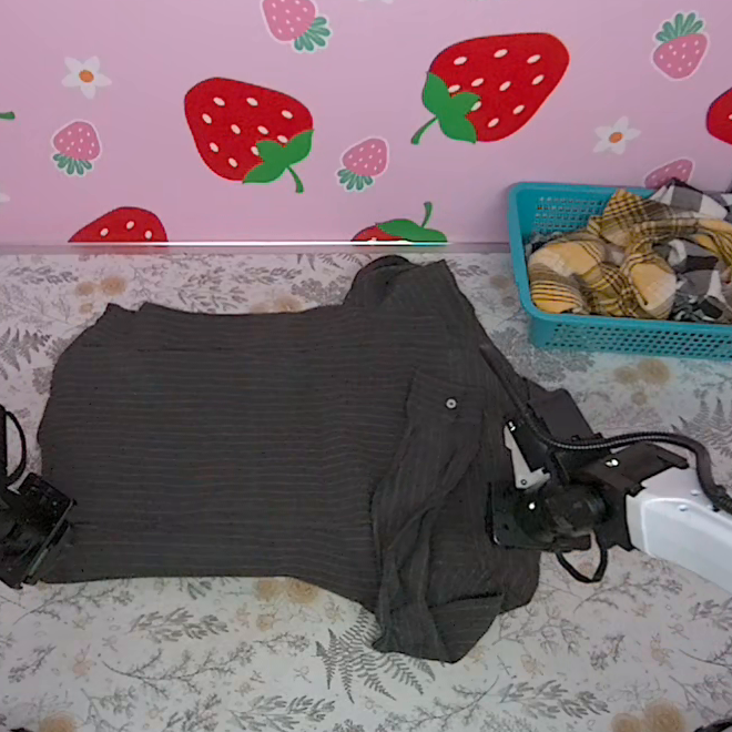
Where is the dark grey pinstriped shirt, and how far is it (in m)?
(362, 453), 0.932 m
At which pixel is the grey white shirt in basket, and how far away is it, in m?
(702, 287), 1.021 m
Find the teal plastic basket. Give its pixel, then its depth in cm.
(534, 209), 119.0 cm
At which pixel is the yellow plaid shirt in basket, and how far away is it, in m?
(617, 264), 1.078 m
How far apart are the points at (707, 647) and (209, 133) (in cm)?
85.8
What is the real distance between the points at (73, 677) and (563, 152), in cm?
91.9
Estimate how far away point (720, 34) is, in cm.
101.4
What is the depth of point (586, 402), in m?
1.066
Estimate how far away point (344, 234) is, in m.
1.256
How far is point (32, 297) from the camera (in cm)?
117.8
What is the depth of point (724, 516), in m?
0.560
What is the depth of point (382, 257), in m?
1.206
